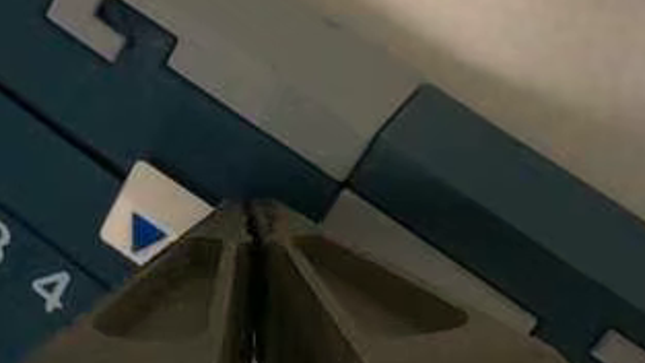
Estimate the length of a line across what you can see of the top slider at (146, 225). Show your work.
Actual size ~ 1.5 cm
Endpoints: (125, 257), (176, 183)
Apparent size = sqrt((176 - 125)**2 + (257 - 183)**2) = 90 px
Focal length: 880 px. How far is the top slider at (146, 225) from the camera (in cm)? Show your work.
Depth = focal length * actual size / apparent size = 880 * 1.5 / 90 = 14.7 cm
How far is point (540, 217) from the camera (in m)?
0.15
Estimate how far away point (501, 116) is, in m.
0.22
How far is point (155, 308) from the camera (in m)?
0.10
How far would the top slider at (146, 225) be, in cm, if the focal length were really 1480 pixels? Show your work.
Depth = focal length * actual size / apparent size = 1480 * 1.5 / 90 = 24.7 cm
